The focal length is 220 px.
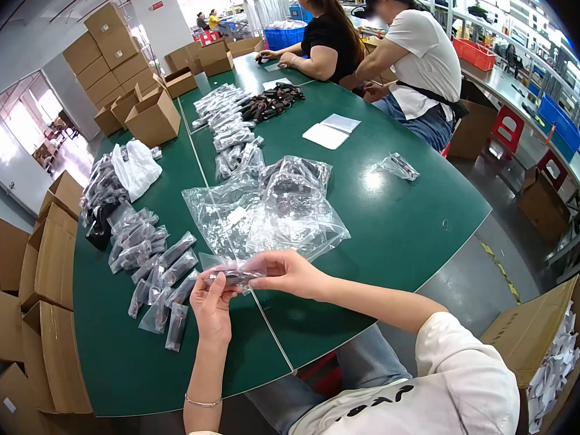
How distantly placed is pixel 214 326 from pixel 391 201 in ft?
1.357

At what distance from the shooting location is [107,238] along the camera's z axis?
50.5 centimetres

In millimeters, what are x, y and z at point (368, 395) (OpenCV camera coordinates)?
(176, 376, 339)

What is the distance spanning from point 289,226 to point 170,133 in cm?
60.0

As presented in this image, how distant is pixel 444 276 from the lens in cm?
98.7

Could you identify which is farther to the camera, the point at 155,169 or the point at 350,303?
the point at 155,169

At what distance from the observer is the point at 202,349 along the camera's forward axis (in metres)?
0.287

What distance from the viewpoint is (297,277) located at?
310 mm

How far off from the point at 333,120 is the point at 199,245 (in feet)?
1.666

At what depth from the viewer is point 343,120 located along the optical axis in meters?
0.605

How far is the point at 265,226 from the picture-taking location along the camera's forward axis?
1.524ft

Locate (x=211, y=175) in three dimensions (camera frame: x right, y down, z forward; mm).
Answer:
(-215, -117, 581)

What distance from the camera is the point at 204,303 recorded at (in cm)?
30.0

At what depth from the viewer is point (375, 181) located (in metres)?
0.479

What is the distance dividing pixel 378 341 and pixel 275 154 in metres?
0.531

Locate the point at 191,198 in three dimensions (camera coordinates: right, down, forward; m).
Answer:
(-0.229, -0.044, 0.482)

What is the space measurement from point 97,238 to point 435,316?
867mm

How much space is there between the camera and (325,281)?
1.004 ft

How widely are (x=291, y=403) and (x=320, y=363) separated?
2.045 feet
